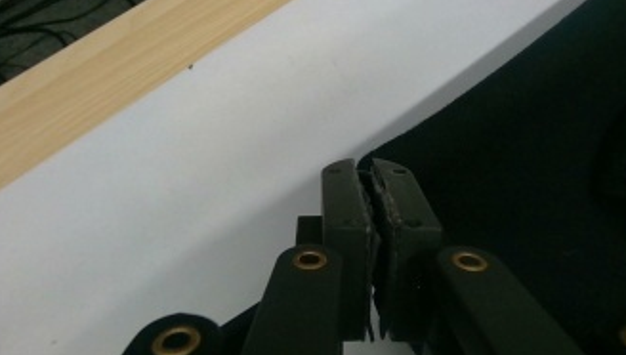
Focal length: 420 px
Operator: From this vantage point, how far off is the point at (x=222, y=8)? Use cm.
Robot: About 29.6 cm.
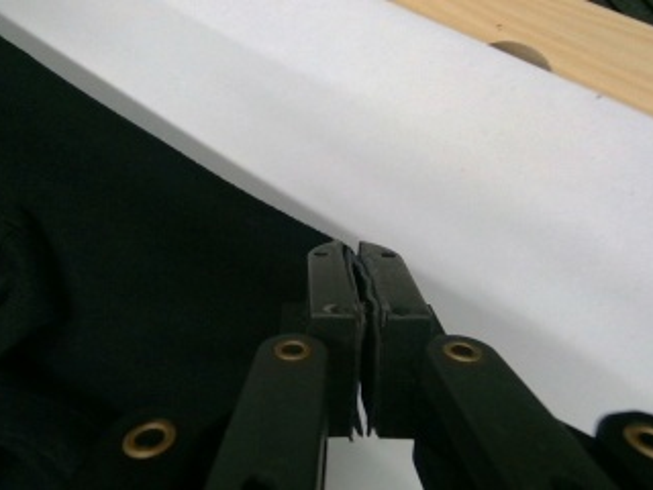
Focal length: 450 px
Operator: From this vantage point, how far off is the point at (x=511, y=215)? Use cm.
Robot: About 22.2 cm.
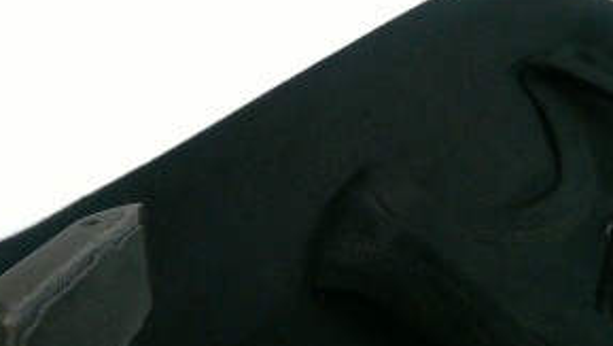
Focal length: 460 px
Operator: From this vantage point, how far off is the point at (x=376, y=226)? Use cm.
Robot: About 15.3 cm.
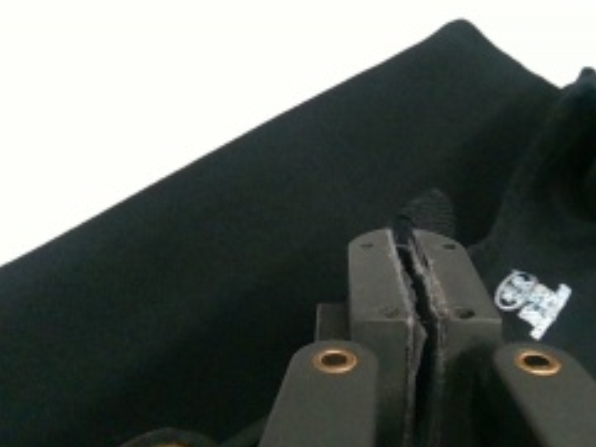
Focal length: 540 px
Operator: From this vantage point, how far off is the point at (x=280, y=100)? Use cm.
Robot: About 27.8 cm.
